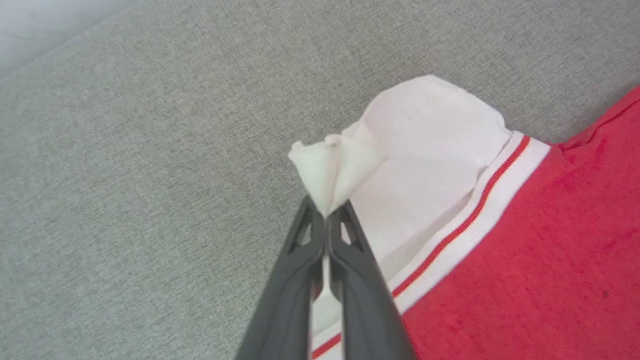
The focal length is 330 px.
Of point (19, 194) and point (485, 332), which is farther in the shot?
point (19, 194)

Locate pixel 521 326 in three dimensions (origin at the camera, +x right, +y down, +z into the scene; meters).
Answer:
(0.099, 0.072, 0.160)

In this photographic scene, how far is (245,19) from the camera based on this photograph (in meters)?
0.190

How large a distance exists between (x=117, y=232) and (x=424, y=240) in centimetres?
15.9

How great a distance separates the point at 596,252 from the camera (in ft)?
0.530

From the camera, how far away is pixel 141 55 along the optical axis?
0.192 meters

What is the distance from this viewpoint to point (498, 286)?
161 mm

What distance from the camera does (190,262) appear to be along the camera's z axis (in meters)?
0.174

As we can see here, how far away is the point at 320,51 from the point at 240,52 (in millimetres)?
46

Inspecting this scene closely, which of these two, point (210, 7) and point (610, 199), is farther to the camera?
point (210, 7)

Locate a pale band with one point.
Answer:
(465, 240)

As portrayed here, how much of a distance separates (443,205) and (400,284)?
0.145 feet

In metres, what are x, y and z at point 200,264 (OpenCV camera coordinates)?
(-0.061, 0.043, 0.174)

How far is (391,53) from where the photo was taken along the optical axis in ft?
0.593

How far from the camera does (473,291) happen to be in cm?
16.0

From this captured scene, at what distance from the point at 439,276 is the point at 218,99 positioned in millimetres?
148

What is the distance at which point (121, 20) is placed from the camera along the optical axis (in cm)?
19.7
